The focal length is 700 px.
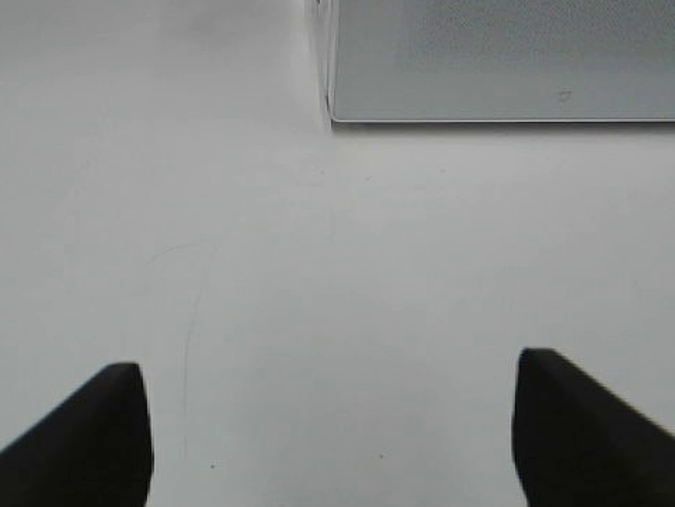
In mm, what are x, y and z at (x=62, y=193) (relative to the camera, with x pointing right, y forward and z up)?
(-202, 514, 44)

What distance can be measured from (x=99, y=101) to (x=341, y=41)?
0.22 metres

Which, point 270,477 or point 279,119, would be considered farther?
point 279,119

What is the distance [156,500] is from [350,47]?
32.6 centimetres

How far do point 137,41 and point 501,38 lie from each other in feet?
1.10

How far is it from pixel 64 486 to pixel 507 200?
46.8cm

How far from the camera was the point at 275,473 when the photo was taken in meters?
0.38

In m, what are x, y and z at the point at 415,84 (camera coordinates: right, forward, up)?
(0.059, 0.533, 0.129)

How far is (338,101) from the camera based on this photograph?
21.25 inches

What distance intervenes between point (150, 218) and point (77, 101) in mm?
157

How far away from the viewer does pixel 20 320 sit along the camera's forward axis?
44.1cm

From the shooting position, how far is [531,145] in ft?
1.85

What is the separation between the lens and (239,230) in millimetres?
496

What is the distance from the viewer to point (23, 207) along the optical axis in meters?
0.51

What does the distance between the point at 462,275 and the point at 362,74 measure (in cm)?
16.9

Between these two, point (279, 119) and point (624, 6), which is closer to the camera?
point (624, 6)

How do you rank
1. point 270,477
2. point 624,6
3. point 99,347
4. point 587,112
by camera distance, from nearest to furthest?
point 270,477 < point 99,347 < point 624,6 < point 587,112

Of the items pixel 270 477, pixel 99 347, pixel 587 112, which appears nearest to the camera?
pixel 270 477

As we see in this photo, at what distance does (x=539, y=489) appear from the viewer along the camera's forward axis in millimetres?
112

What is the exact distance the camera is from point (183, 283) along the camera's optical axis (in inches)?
18.21

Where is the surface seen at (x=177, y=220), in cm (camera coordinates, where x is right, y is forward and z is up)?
(-11.5, 50.1, 2.4)

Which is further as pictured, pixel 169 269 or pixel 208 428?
pixel 169 269

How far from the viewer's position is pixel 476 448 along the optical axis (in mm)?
394
